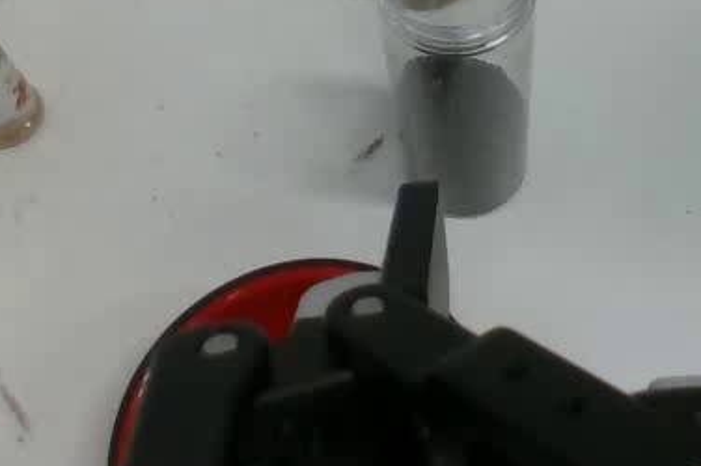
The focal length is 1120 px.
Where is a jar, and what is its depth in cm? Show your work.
Pixel: (459, 51)
Edges: (388, 67), (532, 47)
Apparent size = √((532 − 388)² + (67 − 47)²) = 145 px
Physical size ≈ 5.9 cm
Depth = focal length × physical size ÷ apparent size = 1120 × 5.9 ÷ 145 = 45.6 cm
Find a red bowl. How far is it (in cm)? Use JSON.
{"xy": [265, 297], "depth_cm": 49.1}
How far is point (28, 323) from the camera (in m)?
0.54
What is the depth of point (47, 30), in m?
0.62
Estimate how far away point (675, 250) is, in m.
0.56
